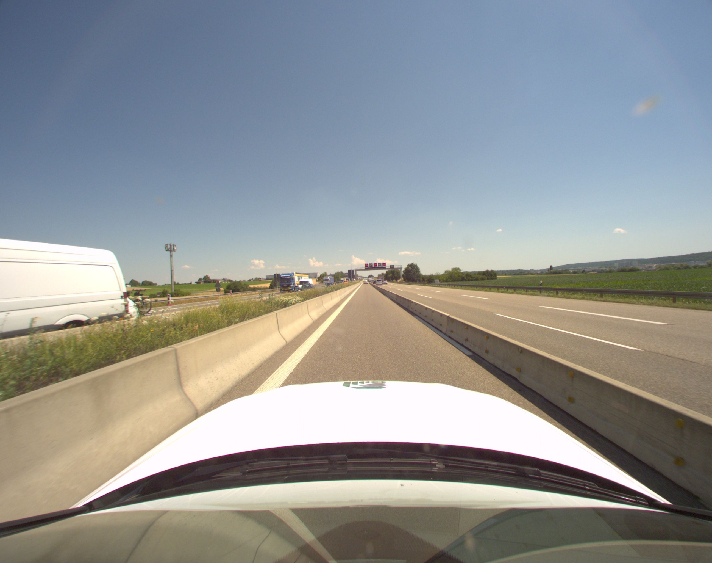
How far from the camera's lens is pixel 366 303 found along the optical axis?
60.5ft

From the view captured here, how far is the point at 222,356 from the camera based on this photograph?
13.1 feet

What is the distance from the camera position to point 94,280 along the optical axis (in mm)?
6844

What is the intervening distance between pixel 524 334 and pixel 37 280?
11606 mm

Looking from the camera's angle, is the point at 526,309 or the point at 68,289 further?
the point at 526,309

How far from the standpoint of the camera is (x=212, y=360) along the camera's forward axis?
373 centimetres

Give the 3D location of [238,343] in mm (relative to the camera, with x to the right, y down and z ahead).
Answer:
(-2086, 1068, 4513)

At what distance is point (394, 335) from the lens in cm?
748

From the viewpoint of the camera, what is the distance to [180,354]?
123 inches

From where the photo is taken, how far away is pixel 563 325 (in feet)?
28.0

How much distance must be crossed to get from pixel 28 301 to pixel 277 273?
74.2m

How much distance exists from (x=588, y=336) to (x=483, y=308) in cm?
720

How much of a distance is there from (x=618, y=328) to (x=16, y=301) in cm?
1468

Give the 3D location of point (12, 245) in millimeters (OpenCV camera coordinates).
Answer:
(-7041, -693, 5379)

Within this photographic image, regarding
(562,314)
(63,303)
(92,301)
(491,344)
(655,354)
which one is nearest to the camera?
(491,344)

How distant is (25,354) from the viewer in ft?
9.22

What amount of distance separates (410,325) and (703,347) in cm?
656

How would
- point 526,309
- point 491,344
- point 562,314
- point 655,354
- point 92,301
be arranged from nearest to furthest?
point 491,344
point 655,354
point 92,301
point 562,314
point 526,309

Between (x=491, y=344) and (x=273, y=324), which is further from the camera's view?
(x=273, y=324)

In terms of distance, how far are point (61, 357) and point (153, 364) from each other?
3.92 feet

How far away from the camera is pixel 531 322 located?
9.36 meters

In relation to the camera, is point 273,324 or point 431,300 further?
point 431,300

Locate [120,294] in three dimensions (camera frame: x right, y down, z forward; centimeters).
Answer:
(-678, 41, 750)
